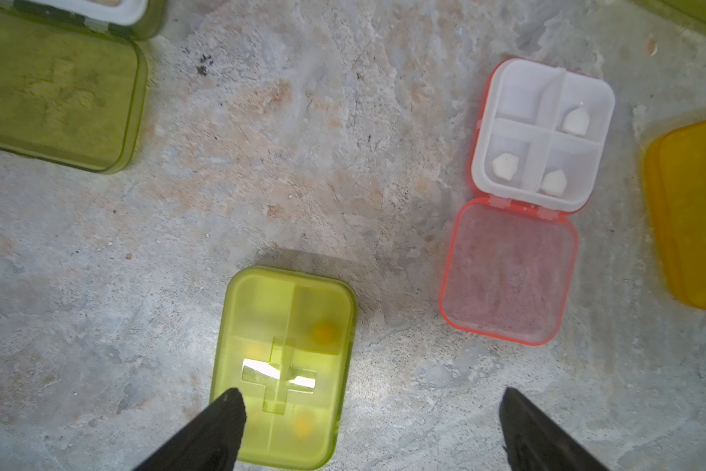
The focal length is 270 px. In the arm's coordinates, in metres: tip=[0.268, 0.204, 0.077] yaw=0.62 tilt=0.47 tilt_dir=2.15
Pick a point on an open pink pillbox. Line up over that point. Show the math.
Open pink pillbox: at (541, 132)
Where the gripper would land: (366, 338)
Error right in the picture ≈ 0.097 m
Error up in the picture ≈ 0.112 m
Picture right, in the arm's axes = (cos(yaw), sin(yaw)) = (cos(0.62), sin(0.62)) = (0.814, 0.581)
Picture up, in the arm's axes = (-sin(yaw), cos(yaw)) = (-0.581, 0.814)
Move = error right · picture right + error up · picture up = 0.097 · (0.814, 0.581) + 0.112 · (-0.581, 0.814) = (0.014, 0.148) m
Goal = tip + move = (0.268, 0.204) + (0.014, 0.148) = (0.282, 0.352) m
Length of the move = √(0.014² + 0.148²) = 0.149 m
Lined up before the move (within 0.02 m)? 0.149 ≥ 0.02, so no
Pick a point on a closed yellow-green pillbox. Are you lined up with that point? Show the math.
Closed yellow-green pillbox: at (283, 367)
Where the gripper would land: (366, 338)
Error right in the picture ≈ -0.043 m
Error up in the picture ≈ -0.007 m
Picture right, in the arm's axes = (cos(yaw), sin(yaw)) = (cos(0.62), sin(0.62)) = (0.814, 0.581)
Picture up, in the arm's axes = (-sin(yaw), cos(yaw)) = (-0.581, 0.814)
Move = error right · picture right + error up · picture up = -0.043 · (0.814, 0.581) + (-0.007) · (-0.581, 0.814) = (-0.031, -0.031) m
Goal = tip + move = (0.268, 0.204) + (-0.031, -0.031) = (0.237, 0.173) m
Length of the move = √((-0.031)² + (-0.031)²) = 0.044 m
Lined up (within 0.02 m)? 0.044 ≥ 0.02, so no
